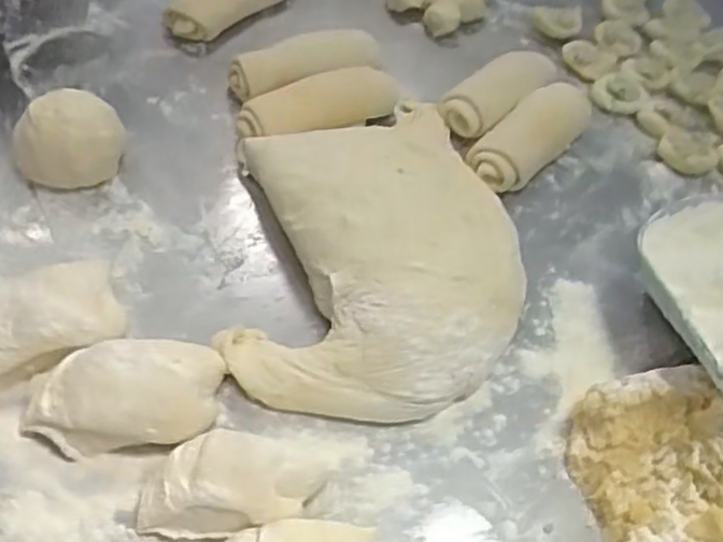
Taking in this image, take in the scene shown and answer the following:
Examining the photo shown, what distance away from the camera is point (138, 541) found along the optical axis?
43.9 cm

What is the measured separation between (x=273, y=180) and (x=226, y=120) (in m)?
0.135

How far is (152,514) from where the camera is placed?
0.437 metres

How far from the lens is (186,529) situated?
0.437 m

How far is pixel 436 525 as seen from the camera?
46.1 cm

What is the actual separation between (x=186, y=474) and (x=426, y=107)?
39.8 cm

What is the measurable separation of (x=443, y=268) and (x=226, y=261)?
6.89 inches

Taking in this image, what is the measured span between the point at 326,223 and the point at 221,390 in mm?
142

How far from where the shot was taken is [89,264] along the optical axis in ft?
1.700

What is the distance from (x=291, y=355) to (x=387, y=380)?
71 mm

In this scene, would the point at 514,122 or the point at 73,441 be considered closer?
the point at 73,441

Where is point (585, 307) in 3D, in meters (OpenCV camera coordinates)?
(0.174, 0.028, 0.563)

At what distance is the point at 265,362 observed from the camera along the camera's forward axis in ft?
1.641

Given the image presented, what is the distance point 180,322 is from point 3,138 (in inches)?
9.35

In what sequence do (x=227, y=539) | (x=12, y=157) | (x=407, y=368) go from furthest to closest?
1. (x=12, y=157)
2. (x=407, y=368)
3. (x=227, y=539)

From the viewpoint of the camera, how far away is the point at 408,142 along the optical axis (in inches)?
23.65

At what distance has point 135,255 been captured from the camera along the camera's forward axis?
567mm

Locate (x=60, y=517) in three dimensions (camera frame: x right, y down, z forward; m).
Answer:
(-0.183, 0.151, 0.443)

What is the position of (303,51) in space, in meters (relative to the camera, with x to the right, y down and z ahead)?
(-0.054, -0.205, 0.678)

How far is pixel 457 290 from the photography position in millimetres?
507

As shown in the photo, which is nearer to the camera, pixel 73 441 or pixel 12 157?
pixel 73 441

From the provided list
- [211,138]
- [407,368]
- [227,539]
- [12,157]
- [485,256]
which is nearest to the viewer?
[227,539]
